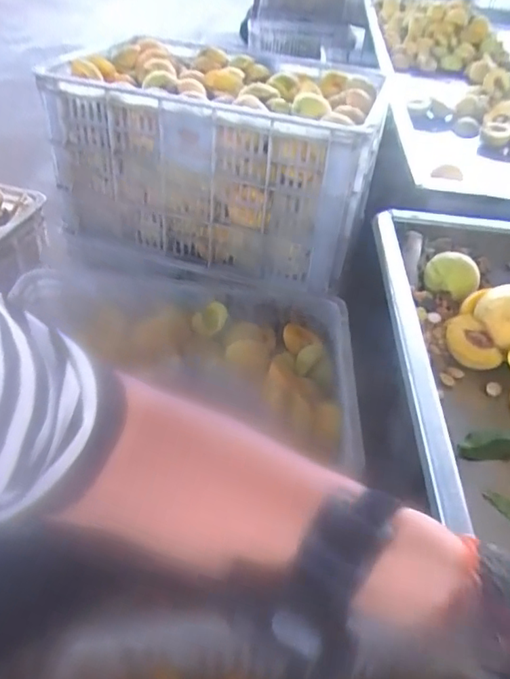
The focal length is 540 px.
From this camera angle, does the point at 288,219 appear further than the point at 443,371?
Yes

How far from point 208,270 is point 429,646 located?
0.768 metres

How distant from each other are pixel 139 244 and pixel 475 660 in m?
0.879

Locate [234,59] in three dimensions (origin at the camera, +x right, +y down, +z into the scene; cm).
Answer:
(-4.0, -54.6, 104.7)

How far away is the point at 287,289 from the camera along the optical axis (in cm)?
93.6

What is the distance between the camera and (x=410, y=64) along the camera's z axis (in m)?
2.043

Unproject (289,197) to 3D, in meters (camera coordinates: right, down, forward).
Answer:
(0.054, -0.224, 0.848)

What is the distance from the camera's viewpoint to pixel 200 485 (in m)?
0.284

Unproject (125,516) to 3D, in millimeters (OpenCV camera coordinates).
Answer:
(-70, 96, 291)

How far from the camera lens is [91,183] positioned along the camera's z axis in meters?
0.948

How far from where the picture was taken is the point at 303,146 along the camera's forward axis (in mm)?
774

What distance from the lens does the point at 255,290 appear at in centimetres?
94.8

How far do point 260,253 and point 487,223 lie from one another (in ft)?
1.175

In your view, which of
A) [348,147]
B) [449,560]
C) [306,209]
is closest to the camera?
[449,560]

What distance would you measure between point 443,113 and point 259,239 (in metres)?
0.796

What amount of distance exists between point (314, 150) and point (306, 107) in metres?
0.077

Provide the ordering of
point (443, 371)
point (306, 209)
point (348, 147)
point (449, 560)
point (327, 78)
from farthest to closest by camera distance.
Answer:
point (327, 78)
point (306, 209)
point (348, 147)
point (443, 371)
point (449, 560)

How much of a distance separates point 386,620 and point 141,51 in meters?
1.066

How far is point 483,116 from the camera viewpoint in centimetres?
133.1

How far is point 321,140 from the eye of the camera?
0.755 meters

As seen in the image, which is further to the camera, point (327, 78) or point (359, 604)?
point (327, 78)

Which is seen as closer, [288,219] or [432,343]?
[432,343]

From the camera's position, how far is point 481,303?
1.924 ft
